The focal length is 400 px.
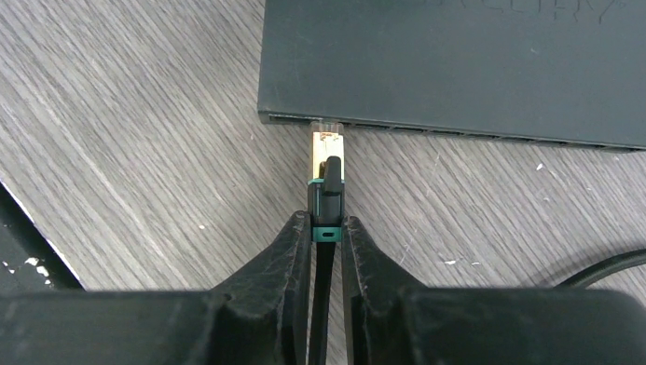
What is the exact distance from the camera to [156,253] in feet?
0.500

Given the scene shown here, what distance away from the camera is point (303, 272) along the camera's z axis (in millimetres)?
110

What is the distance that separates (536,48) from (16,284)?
8.13 inches

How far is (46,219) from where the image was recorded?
14.9cm

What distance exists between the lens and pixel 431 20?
0.457 feet

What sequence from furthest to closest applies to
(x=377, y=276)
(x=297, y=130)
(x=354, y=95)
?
(x=297, y=130) > (x=354, y=95) > (x=377, y=276)

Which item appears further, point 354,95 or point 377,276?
point 354,95

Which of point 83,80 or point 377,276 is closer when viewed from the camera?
point 377,276

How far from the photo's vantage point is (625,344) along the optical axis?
32 mm

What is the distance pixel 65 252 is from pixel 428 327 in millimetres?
156

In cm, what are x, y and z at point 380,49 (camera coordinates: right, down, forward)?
(2.0, -4.6, 13.7)

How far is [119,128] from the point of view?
15.3cm

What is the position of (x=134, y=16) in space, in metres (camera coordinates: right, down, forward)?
(-0.072, -0.064, 0.154)

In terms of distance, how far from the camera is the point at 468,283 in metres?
0.163

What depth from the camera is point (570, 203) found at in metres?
0.168

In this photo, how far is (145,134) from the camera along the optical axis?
153mm

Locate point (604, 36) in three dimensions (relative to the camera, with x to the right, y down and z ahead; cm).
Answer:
(10.5, -5.5, 14.5)

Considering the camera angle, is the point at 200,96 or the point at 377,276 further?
the point at 200,96

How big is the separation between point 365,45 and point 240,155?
62mm

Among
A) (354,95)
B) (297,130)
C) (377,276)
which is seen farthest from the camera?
(297,130)

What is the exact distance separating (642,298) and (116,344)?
0.212m

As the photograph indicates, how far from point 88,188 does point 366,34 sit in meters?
0.116

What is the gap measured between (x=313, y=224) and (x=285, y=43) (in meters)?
0.062
